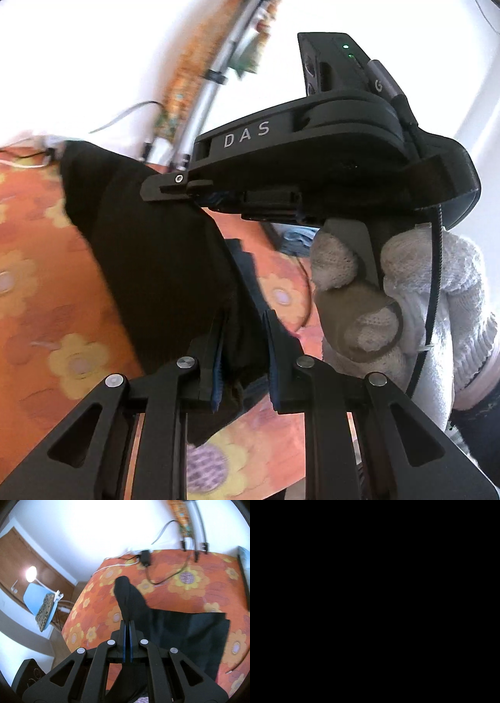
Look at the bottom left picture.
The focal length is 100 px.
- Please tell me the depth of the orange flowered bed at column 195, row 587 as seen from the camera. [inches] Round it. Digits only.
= 10
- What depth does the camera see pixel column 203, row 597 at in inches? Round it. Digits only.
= 9
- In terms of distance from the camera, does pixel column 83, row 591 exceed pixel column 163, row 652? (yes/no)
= Yes.
